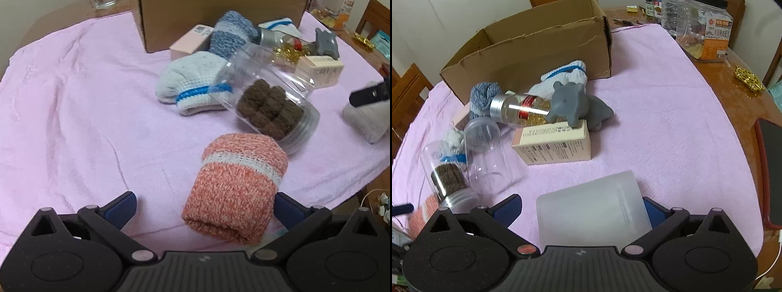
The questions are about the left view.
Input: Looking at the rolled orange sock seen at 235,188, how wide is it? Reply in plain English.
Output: The rolled orange sock seen at 235,188 is roughly 0.057 metres across.
